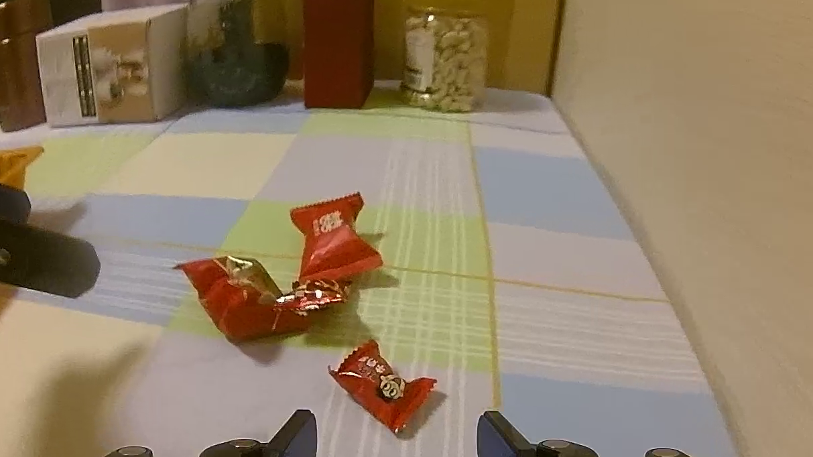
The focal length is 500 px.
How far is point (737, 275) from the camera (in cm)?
21.7
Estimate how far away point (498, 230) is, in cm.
33.9
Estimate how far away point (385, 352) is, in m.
0.244
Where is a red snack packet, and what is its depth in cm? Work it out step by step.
Location: (364, 374)
Edges: (349, 354), (417, 408)
Apparent size = sqrt((417 - 349)**2 + (408 - 354)**2) = 87 px
Real size ~ 3.8 cm
Distance = focal length * real size / apparent size = 500 * 3.8 / 87 = 21.8 cm
